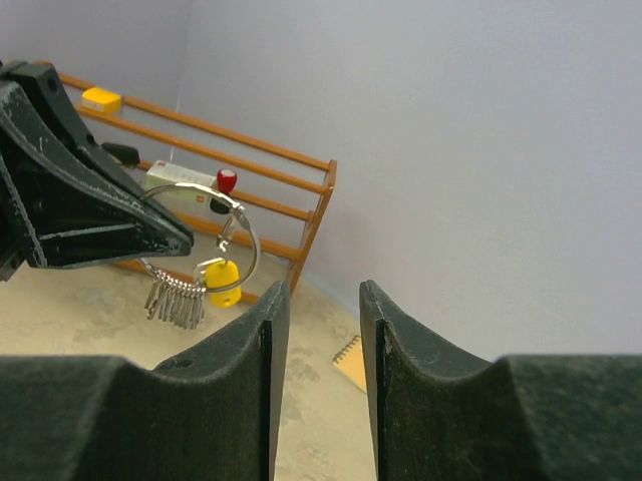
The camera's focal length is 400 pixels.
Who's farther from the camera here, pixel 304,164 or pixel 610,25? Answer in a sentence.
The more distant is pixel 304,164.

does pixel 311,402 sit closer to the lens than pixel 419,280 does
Yes

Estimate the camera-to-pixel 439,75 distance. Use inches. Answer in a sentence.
The camera is 24.8 inches from pixel 439,75.

